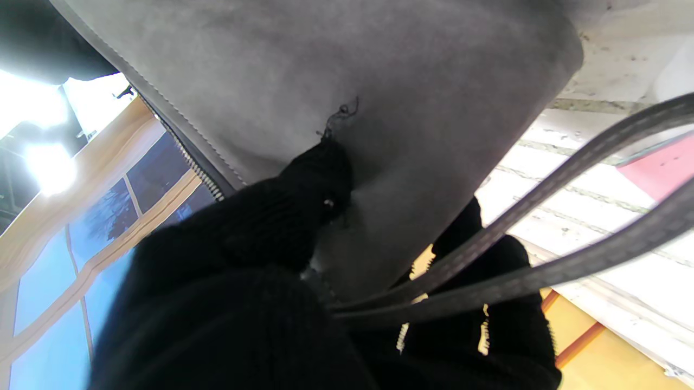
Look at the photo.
1. closer one? the point at x=517, y=154 / the point at x=62, y=226
Answer in a sentence.
Between the point at x=517, y=154 and the point at x=62, y=226, the one closer to the camera is the point at x=517, y=154.
2. What's the range from the camera to the point at x=67, y=219? Answer in a sentence.
The point at x=67, y=219 sits 84 cm from the camera.
3. Find the distance between the point at x=184, y=205 and the camera. Answer in a sentence.
The depth of the point at x=184, y=205 is 71 cm.
4. need distance the point at x=325, y=63 to the point at x=576, y=245
Answer in a sentence.
The real-world distance between the point at x=325, y=63 and the point at x=576, y=245 is approximately 30 cm.
5. The point at x=576, y=245: more than 50 cm from the lens or not? True or false?
False
